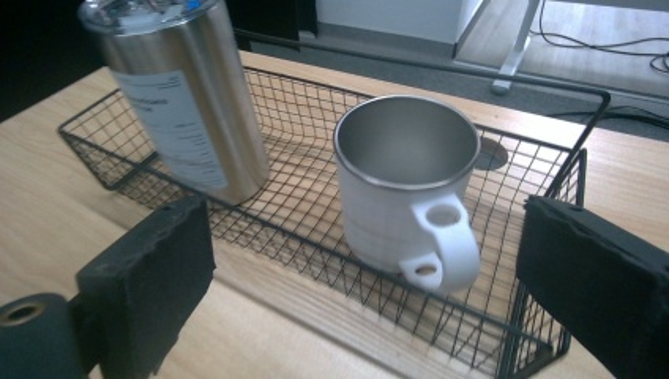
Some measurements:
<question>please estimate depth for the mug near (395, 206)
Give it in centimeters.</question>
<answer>About 18.7 centimeters.</answer>
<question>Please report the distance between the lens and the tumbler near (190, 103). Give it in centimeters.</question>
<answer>About 22.9 centimeters.</answer>
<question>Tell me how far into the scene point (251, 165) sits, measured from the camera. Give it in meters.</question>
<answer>About 0.299 meters.</answer>
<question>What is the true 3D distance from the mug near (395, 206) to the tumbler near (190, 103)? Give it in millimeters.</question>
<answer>About 152 millimeters.</answer>
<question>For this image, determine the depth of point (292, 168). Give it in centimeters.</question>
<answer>About 34.2 centimeters.</answer>
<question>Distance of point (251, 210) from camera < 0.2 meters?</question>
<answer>No.</answer>
